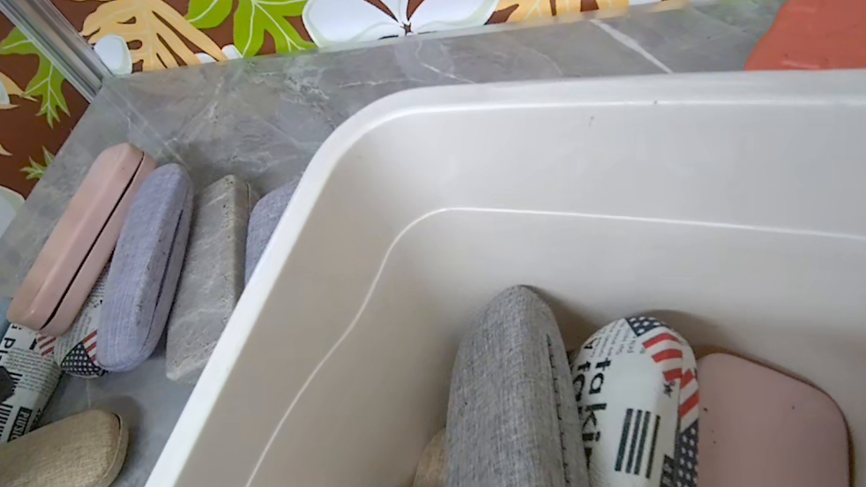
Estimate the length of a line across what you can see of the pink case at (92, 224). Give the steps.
True span ≈ 15.7 cm
Opposite edges: (31, 328), (138, 149)
Span in pixels = √((138 − 31)² + (328 − 149)²) = 209 px
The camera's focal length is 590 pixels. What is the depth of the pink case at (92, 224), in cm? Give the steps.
Depth = focal length × true span / span in pixels = 590 × 15.7 / 209 = 44.3 cm
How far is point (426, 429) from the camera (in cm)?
30.9
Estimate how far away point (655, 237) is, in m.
0.231
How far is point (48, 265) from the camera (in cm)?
47.0
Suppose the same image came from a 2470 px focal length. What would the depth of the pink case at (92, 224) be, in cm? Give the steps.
Depth = focal length × true span / span in pixels = 2470 × 15.7 / 209 = 185.5 cm
